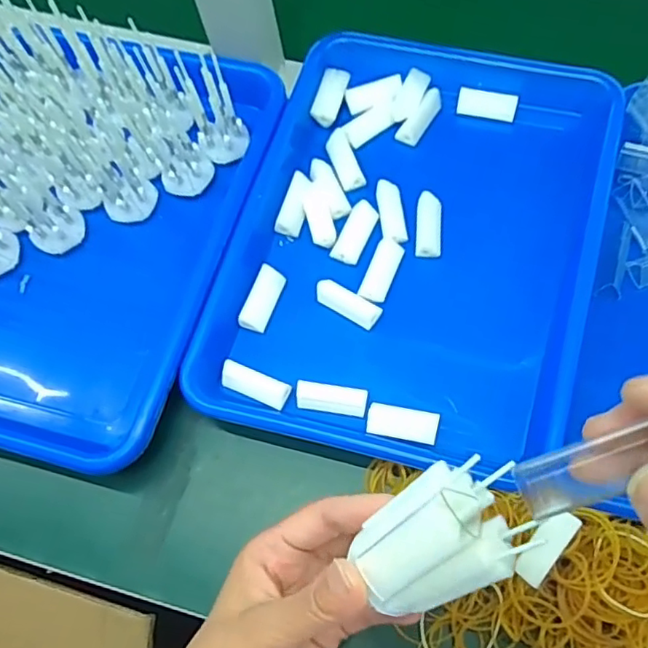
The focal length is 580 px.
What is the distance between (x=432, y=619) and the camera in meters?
0.315

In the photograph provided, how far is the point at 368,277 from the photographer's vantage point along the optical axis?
421 mm

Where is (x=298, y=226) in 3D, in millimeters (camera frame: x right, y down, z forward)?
(-17, -69, 451)

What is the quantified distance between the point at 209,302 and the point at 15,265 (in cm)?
15.8

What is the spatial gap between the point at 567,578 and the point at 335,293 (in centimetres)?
24.1

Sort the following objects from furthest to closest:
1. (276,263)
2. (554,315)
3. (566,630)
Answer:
(276,263)
(554,315)
(566,630)

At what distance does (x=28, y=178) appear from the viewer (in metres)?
0.474

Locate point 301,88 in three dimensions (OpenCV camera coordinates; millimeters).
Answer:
(-14, -178, 492)

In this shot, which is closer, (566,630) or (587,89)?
(566,630)

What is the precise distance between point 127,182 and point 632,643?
45.3 centimetres

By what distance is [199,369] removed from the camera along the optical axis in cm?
39.3

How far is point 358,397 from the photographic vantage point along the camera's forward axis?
0.375 meters

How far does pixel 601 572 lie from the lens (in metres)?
0.299

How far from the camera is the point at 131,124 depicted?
1.581ft

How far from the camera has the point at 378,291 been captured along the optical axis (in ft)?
1.364

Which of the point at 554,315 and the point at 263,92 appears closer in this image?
the point at 554,315

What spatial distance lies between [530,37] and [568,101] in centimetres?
103.1

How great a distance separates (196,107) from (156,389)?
0.707 feet

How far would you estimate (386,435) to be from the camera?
0.368 m

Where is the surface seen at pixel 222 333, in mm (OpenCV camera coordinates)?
(-67, 9, 408)

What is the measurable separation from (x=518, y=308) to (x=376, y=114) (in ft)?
0.641

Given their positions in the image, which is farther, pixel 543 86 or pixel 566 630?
pixel 543 86

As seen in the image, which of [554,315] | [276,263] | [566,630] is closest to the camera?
[566,630]
